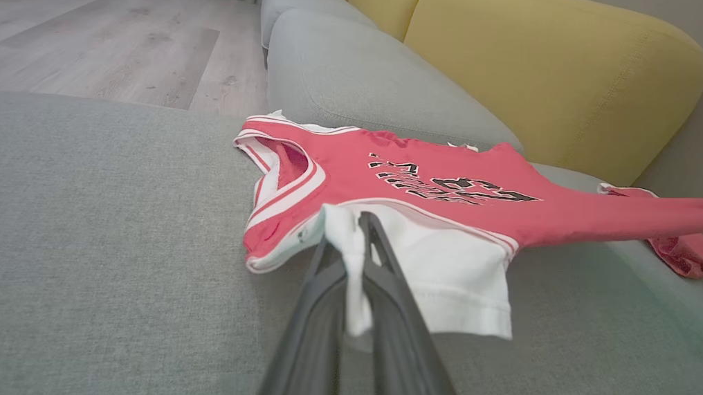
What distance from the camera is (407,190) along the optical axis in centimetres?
30.2

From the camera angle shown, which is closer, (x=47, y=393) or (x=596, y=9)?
(x=47, y=393)

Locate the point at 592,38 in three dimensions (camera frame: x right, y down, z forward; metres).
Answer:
(0.539, -0.356, 0.732)

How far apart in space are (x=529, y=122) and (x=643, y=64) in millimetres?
250

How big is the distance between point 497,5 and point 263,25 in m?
1.200

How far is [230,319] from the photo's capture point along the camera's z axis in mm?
197

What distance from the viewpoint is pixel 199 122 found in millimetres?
386

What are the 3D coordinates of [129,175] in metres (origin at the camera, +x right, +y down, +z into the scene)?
(-0.180, -0.018, 0.271)

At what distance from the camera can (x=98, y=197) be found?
242 mm

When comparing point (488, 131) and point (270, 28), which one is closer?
point (488, 131)

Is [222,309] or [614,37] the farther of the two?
[614,37]

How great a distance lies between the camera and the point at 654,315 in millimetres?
316

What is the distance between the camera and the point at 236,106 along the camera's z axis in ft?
4.201

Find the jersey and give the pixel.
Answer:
(421, 187)

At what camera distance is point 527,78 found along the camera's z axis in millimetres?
881

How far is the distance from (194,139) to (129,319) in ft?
0.695

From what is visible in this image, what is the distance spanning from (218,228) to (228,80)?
1.408 m

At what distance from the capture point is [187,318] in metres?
0.190
